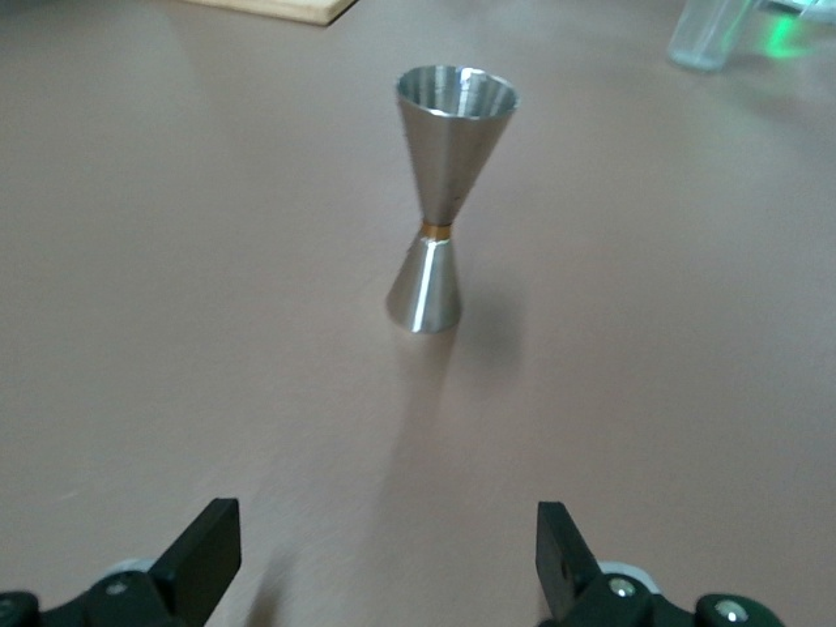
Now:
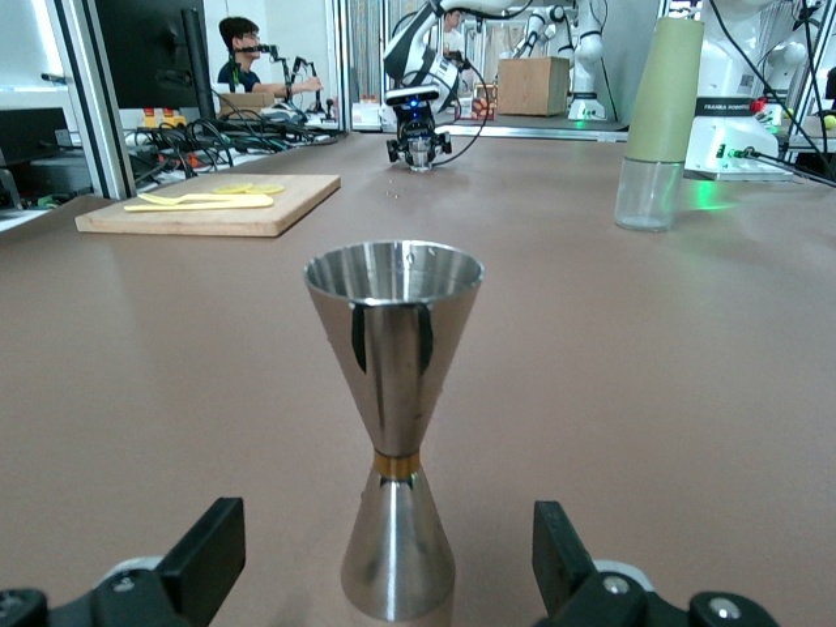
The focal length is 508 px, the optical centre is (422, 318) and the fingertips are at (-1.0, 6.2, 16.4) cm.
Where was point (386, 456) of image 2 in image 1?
[429, 223]
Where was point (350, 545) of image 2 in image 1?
[396, 280]
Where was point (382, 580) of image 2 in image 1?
[413, 306]
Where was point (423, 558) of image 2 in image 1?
[443, 297]
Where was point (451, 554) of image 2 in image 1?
[460, 301]
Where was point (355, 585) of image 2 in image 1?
[395, 309]
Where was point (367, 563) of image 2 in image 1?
[406, 293]
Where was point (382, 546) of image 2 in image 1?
[417, 284]
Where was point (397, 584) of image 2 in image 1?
[423, 311]
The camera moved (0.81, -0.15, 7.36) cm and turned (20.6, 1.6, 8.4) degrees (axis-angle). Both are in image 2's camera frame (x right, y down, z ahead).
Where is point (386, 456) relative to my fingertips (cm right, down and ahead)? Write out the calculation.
Match in image 1: (429, 223)
Lens distortion: small
Corrected for the turn = (429, 223) rotated by (-20.6, -1.6, -8.4) degrees = (414, 408)
Shift in y = 408 - 456 = -48 px
Pixels from centre = 408 - 318 = 90 px
Depth = (focal length · move down - pixels from centre · move ahead) / shift = (508 · (-0.15) - 90 · 7.36) / (-48) = (-76.2 - 662.4) / (-48) = -738.6 / (-48) = 15.4 cm
Right of the camera = (x - centre x) · depth / focal length = (386 - 422) · 15.4 / 508 = -1.1 cm
Down from the camera = (y - centre y) · depth / focal length = (456 - 318) · 15.4 / 508 = 4.2 cm
Offset = (right, down, depth) - fingertips = (-1.1, 4.2, 15.4) - (-1.0, 6.2, 16.4) = (-0.1, -2.0, -1.0) cm
Is that point where the fingertips would close? no
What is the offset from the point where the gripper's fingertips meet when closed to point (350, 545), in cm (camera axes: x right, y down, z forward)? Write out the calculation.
Match in image 1: (396, 280)
Lens distortion: small
Corrected for the turn = (396, 280) rotated by (-20.6, -1.6, -8.4) degrees = (389, 472)
Shift in y = 472 - 545 = -73 px
Pixels from centre = 472 - 318 = 154 px
Depth = (focal length · move down - pixels from centre · move ahead) / shift = (508 · (-0.15) - 154 · 7.36) / (-73) = (-76.2 - 1133.44) / (-73) = -1209.64 / (-73) = 16.6 cm
Right of the camera = (x - centre x) · depth / focal length = (350 - 422) · 16.6 / 508 = -2.4 cm
Down from the camera = (y - centre y) · depth / focal length = (545 - 318) · 16.6 / 508 = 7.4 cm
Offset = (right, down, depth) - fingertips = (-2.4, 7.4, 16.6) - (-1.0, 6.2, 16.4) = (-1.4, 1.2, 0.2) cm
Is that point where the fingertips would close? maybe
